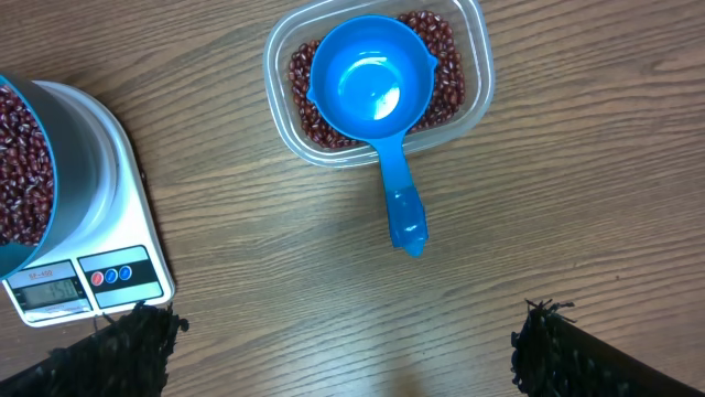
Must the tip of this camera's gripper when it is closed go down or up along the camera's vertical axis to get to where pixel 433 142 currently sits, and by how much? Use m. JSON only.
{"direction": "up", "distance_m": 0.076}

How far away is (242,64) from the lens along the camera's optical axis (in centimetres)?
32.5

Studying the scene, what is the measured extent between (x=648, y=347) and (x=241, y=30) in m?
0.50

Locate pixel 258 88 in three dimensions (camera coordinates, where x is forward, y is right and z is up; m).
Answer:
(0.327, -0.083, 0.099)

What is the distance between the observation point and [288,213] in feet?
1.12

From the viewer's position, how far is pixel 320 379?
0.36 m

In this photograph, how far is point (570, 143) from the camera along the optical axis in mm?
326

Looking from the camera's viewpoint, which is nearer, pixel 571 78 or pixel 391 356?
pixel 571 78

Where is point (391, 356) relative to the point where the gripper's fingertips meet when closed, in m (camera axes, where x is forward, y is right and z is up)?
(0.264, 0.043, -0.126)

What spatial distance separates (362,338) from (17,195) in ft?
1.07

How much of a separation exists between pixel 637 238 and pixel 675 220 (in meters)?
0.04

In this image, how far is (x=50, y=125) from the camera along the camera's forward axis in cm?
23.9

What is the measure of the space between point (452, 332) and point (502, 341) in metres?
0.05

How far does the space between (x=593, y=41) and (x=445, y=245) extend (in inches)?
8.82

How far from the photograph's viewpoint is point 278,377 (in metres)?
0.37

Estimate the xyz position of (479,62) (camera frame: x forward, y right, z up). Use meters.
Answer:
(0.253, 0.093, 0.096)

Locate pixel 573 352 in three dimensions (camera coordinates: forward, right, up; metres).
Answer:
(0.075, 0.047, -0.033)

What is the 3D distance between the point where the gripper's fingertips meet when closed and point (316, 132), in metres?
0.21

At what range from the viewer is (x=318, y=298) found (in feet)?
1.16

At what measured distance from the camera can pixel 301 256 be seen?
0.35 metres

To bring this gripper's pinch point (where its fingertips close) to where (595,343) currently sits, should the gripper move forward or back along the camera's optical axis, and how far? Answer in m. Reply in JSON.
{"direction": "back", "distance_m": 0.023}

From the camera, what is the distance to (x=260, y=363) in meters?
0.36

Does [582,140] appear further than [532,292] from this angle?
No

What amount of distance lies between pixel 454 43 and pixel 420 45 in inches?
1.80

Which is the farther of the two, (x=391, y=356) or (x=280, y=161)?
(x=391, y=356)
